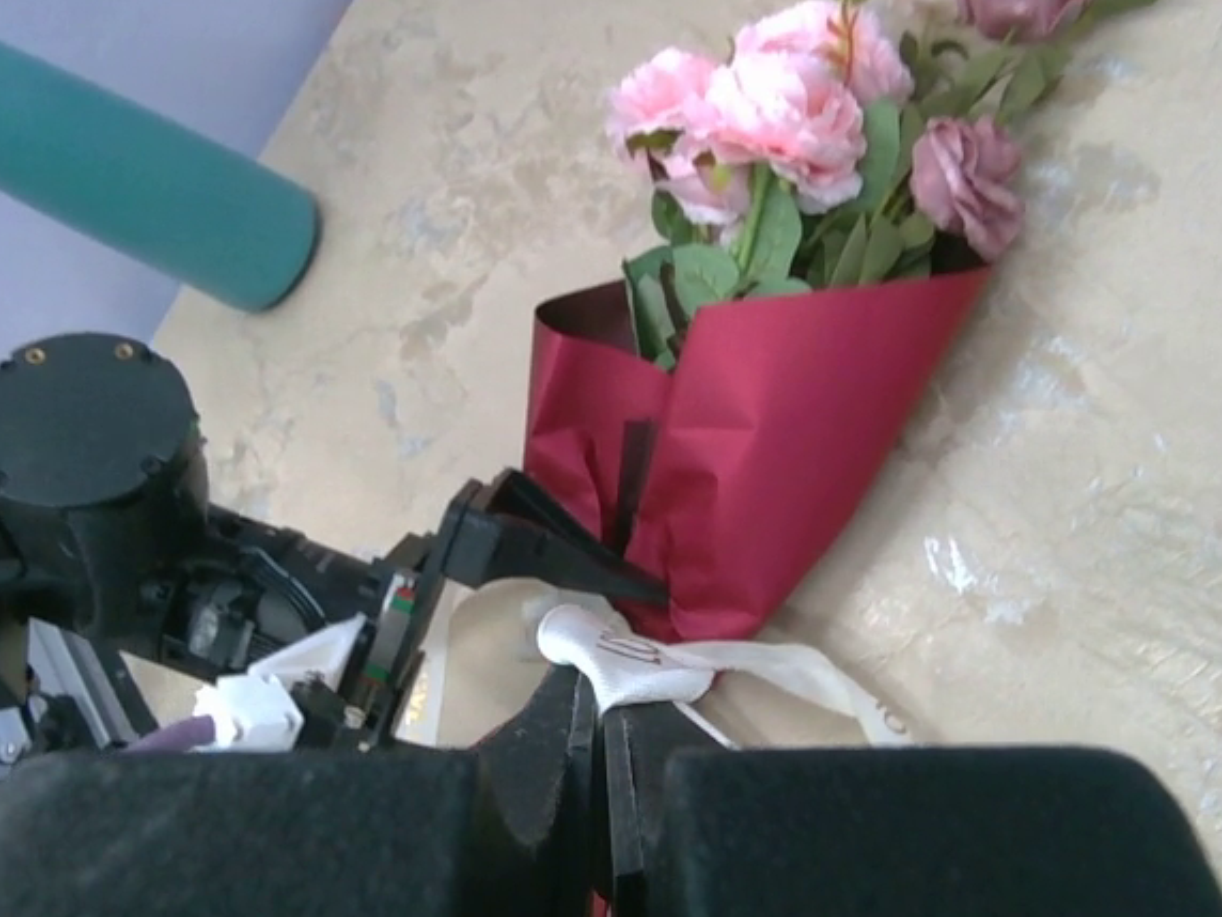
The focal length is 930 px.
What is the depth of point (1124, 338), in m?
0.34
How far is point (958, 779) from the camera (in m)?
0.03
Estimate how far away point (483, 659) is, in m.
0.46
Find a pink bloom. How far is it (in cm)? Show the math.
Position in the image: (782, 116)
Edge pixels: (714, 77), (856, 161)
Size in pixels = √((856 - 714)² + (161 - 77)²) = 165 px
Actual size ≈ 6.4 cm
Distance = focal length · actual size / size in pixels = 930 · 6.4 / 165 = 36.1 cm
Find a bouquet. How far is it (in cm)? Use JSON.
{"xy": [733, 368], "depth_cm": 33.8}
